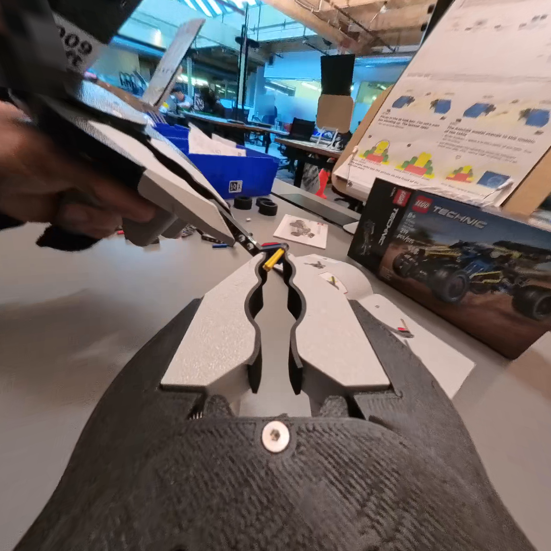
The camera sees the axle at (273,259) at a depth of 13.2cm.
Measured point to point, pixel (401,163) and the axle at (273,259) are 43.5cm apart.
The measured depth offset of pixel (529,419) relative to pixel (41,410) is 6.0cm.
